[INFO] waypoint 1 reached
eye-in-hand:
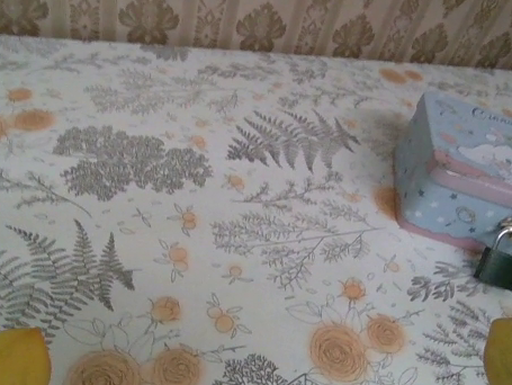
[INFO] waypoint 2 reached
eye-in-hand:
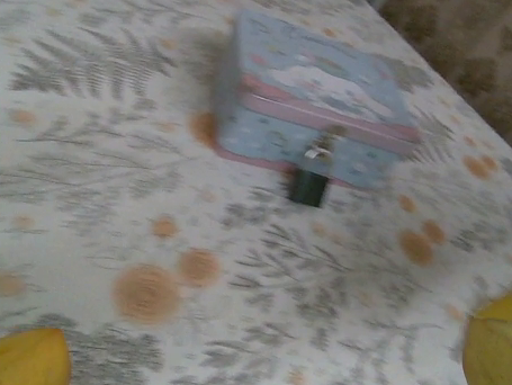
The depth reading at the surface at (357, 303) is 34.5 centimeters.
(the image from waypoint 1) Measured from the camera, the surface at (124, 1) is 48.3 centimeters away.
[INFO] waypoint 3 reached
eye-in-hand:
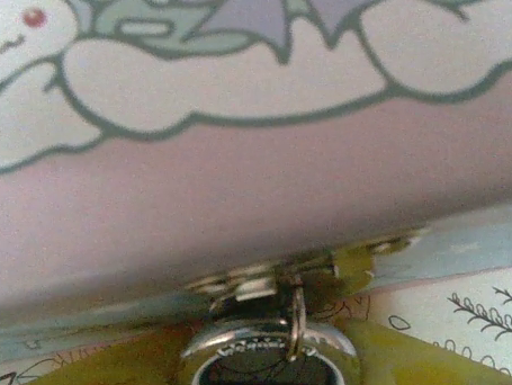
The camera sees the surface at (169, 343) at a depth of 8.1 centimeters.
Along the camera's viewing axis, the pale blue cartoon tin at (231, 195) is 4.0 centimeters out.
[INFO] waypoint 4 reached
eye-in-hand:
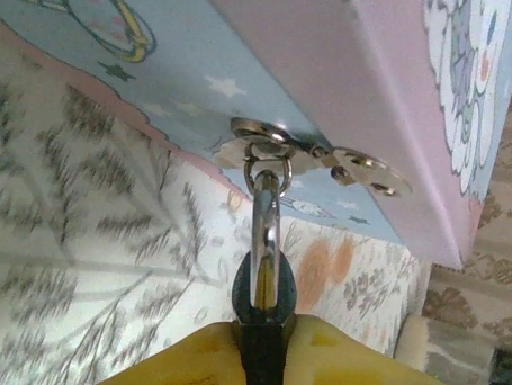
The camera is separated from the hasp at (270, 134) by 7.4 centimeters.
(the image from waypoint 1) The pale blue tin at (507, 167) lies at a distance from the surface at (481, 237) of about 6.4 centimeters.
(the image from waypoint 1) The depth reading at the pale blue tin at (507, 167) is 36.6 centimeters.
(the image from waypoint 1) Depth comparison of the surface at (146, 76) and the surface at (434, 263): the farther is the surface at (146, 76).
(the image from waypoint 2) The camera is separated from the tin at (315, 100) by 36.1 centimeters.
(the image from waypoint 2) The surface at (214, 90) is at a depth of 42.5 centimeters.
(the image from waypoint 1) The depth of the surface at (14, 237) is 29.4 centimeters.
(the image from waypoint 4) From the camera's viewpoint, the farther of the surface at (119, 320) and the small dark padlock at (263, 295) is the surface at (119, 320).
